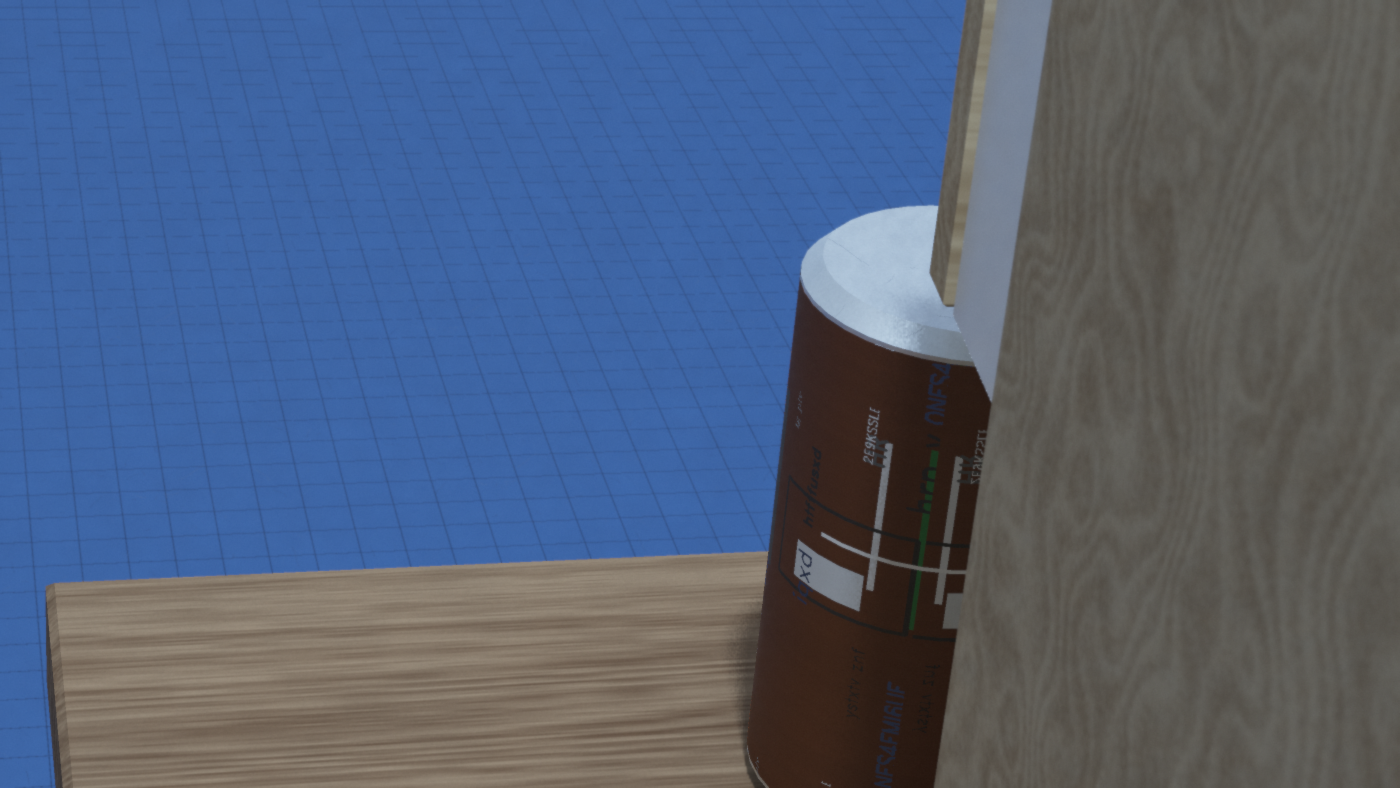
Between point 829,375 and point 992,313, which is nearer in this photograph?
point 992,313

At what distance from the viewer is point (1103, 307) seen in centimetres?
38.8

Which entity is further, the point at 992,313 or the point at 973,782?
the point at 992,313

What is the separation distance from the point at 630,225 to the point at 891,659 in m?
2.177

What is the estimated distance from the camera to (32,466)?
91.69 inches

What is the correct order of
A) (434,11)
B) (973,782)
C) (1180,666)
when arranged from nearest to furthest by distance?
(1180,666)
(973,782)
(434,11)

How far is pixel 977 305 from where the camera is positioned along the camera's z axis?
0.516 m

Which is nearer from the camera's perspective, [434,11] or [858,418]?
[858,418]

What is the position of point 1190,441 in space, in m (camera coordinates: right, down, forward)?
(0.055, 0.005, 0.353)

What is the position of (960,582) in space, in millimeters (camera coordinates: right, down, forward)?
(52, 37, 618)

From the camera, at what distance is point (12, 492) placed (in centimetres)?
229.4

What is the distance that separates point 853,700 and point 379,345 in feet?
6.358

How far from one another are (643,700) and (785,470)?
0.085 meters

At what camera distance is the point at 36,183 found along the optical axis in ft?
9.057

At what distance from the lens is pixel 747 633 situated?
0.723 meters

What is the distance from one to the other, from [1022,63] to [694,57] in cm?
268.3

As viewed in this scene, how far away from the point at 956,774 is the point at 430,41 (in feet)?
8.928

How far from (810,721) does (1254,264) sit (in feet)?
1.063

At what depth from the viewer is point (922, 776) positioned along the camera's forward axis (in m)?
0.639

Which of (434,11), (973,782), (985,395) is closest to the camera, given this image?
(973,782)

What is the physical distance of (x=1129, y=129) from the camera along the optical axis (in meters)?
0.378

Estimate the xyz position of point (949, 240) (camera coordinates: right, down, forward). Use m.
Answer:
(0.042, -0.026, 0.527)

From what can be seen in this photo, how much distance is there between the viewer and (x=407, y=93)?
3.011 metres
